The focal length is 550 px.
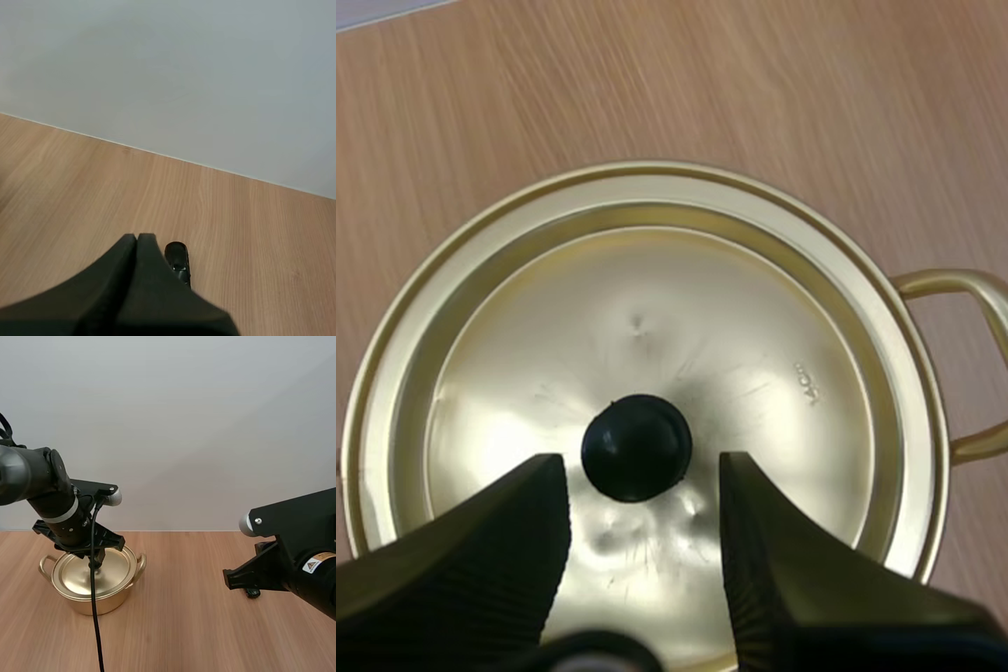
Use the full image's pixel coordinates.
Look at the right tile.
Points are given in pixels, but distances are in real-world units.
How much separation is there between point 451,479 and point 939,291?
0.484ft

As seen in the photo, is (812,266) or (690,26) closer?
(812,266)

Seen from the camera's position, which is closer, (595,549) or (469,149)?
(595,549)

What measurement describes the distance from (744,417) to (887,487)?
0.147 feet

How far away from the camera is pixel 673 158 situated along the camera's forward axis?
0.236 meters

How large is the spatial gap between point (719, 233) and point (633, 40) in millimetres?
135

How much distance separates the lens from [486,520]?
87mm

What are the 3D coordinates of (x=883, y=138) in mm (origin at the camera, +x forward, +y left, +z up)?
(232, -93, 87)

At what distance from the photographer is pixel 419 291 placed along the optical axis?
0.165 m

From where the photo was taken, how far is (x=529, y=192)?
0.164m

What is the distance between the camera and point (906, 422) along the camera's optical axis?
0.149 meters

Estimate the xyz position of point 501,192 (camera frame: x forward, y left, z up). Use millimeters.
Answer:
(239, 73, 62)

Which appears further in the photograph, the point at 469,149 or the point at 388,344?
the point at 469,149

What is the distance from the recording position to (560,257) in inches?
6.46

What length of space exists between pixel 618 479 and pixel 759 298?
6.6cm

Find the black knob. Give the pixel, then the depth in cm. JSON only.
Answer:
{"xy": [638, 447], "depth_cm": 13.0}

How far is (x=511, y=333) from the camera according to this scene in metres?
0.162

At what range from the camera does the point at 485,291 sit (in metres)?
0.163
